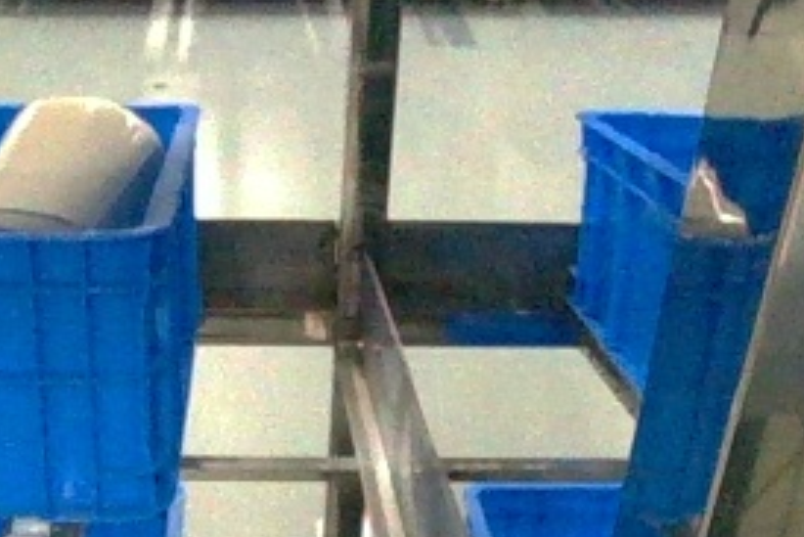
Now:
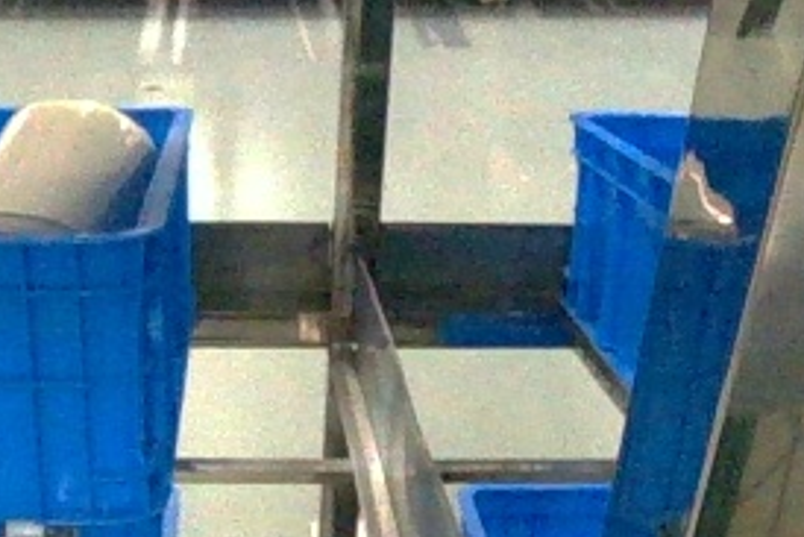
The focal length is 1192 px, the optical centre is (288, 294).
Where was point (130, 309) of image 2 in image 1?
[137, 306]
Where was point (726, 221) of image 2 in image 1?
[738, 221]
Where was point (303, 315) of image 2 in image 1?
[309, 313]
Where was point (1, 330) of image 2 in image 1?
[8, 327]
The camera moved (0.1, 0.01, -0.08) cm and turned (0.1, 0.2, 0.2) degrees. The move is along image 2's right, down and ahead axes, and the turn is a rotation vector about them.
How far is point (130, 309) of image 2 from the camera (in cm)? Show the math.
Match in image 1: (137, 306)
Lens distortion: small
With the camera's turn undone = (137, 306) rotated by (-0.1, -0.2, -0.2) degrees = (133, 309)
Disparity in x = 133 - 130 = 3 px, too small to triangulate
Depth by eye ≈ 60.8 cm
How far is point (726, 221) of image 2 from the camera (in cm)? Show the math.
Match in image 1: (738, 221)
Lens distortion: small
With the camera's turn undone = (738, 221) rotated by (-0.1, -0.2, -0.2) degrees = (733, 222)
Disparity in x = 733 - 726 = 7 px, too small to triangulate
Depth by eye ≈ 19.4 cm
